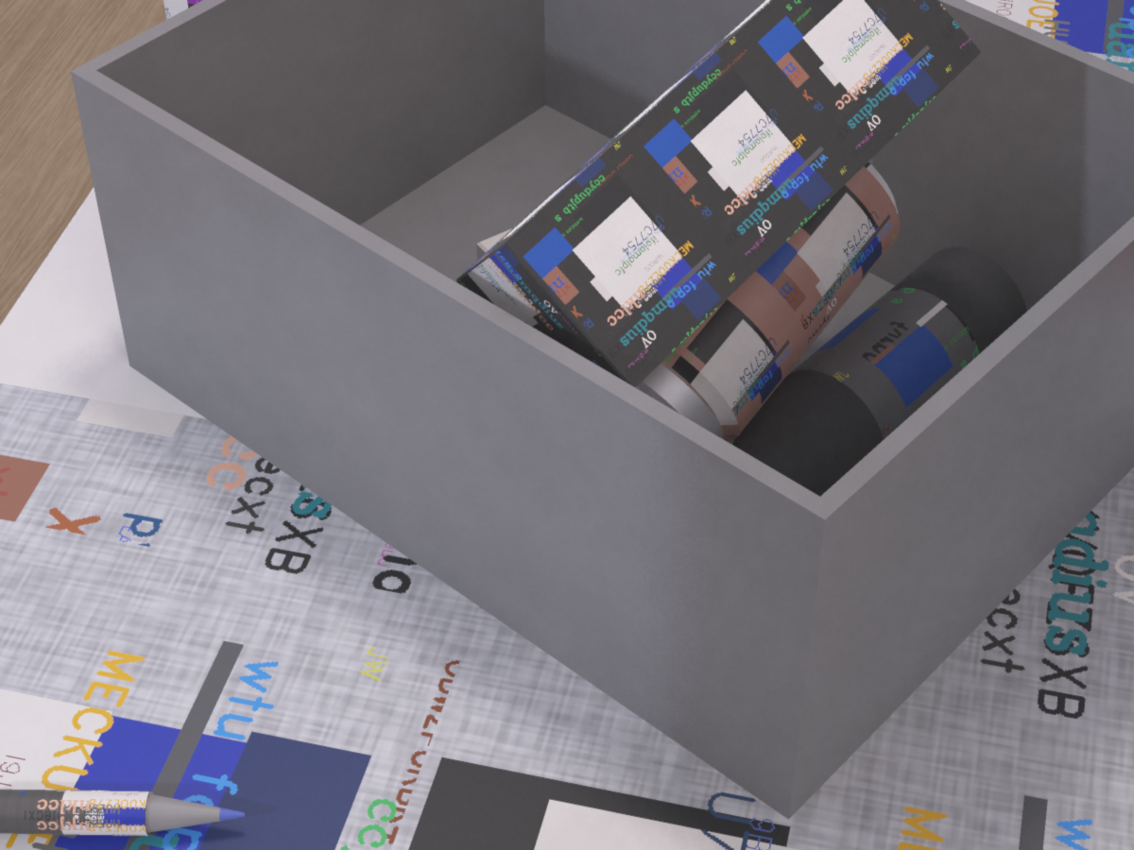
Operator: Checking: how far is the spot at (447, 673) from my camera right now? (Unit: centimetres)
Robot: 86.4
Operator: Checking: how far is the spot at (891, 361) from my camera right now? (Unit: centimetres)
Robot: 91.3
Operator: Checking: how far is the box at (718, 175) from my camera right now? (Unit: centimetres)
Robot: 78.8
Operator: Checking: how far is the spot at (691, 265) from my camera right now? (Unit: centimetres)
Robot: 77.9
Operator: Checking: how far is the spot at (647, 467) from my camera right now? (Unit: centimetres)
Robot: 74.8
